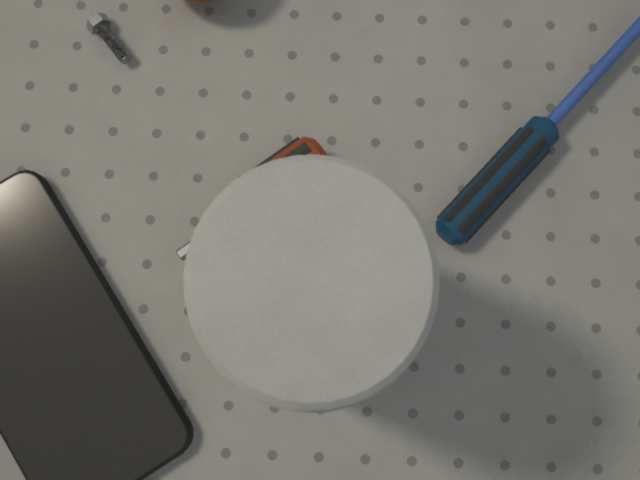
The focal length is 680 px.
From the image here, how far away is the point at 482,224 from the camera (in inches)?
11.78

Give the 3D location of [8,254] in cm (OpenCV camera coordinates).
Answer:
(-13.7, 0.6, 29.9)

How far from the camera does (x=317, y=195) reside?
0.562ft

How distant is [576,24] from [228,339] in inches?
9.78

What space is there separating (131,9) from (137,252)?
0.383 feet

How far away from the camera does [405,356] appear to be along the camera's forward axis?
166 millimetres

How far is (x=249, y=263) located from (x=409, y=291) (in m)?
0.040

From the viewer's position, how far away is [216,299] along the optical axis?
168 mm

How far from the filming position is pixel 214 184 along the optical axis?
0.312 m

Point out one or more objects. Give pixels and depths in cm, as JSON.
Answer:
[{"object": "bolt", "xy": [107, 35], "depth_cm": 31.3}]

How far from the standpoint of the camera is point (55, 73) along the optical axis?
31.9 cm

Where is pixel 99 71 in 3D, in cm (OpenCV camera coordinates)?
(-10.4, -7.9, 31.9)

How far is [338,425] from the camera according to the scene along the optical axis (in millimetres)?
298

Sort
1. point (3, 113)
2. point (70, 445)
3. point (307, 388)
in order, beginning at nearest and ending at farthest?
point (307, 388)
point (70, 445)
point (3, 113)

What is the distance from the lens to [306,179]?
0.563ft

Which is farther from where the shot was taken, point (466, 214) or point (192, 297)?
point (466, 214)

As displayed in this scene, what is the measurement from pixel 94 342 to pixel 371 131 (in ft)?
0.512
